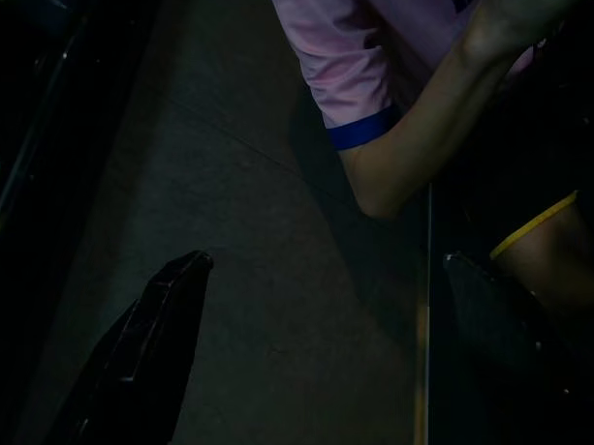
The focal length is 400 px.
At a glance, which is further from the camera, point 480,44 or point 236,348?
point 236,348

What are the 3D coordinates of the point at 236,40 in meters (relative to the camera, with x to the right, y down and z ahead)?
(-0.094, -0.286, 0.610)

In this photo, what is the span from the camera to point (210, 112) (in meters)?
0.547

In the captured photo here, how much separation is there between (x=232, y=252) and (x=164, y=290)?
445 mm

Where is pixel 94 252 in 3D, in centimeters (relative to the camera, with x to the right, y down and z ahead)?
(-20.7, 3.0, 40.1)

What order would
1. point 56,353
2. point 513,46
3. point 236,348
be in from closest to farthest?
point 513,46 < point 56,353 < point 236,348

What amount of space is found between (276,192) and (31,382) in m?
0.383

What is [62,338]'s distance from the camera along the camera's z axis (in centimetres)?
36.5

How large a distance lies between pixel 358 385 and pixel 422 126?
493 mm

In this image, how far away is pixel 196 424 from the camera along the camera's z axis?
0.443 meters

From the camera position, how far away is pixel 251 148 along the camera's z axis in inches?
23.33

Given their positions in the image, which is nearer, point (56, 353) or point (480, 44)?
point (480, 44)

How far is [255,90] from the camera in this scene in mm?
618

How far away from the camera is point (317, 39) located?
0.382m

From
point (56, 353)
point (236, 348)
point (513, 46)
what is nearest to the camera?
point (513, 46)

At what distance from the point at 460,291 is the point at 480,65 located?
8.82 inches

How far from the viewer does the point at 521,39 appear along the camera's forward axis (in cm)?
23.5

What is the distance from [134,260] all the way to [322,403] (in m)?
0.360

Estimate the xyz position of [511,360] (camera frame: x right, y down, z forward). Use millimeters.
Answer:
(43, 28, 78)

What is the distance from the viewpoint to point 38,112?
354 mm

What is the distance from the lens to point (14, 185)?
0.336 m

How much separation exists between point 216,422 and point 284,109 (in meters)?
0.473

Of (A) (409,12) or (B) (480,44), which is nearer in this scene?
(B) (480,44)
